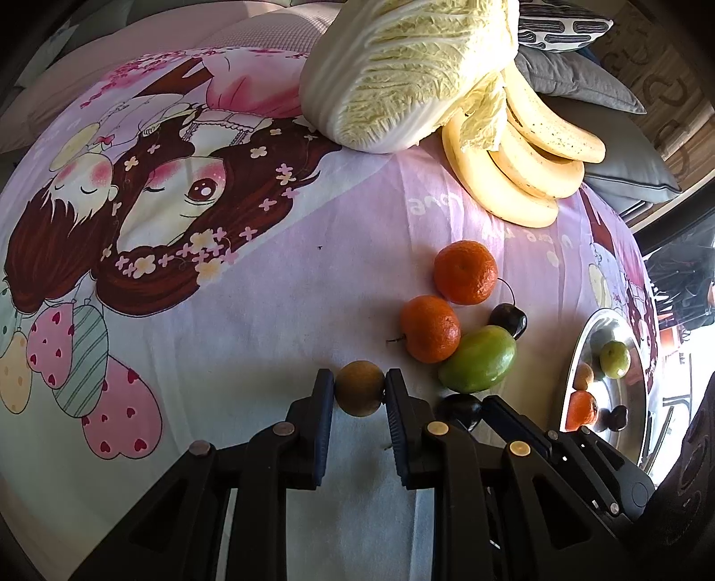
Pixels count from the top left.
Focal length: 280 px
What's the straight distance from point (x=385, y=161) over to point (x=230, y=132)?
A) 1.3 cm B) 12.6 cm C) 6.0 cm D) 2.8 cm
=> B) 12.6 cm
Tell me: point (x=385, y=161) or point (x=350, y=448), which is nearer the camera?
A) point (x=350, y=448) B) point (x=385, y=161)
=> A) point (x=350, y=448)
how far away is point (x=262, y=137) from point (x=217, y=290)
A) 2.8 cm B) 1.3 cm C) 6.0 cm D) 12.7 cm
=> D) 12.7 cm
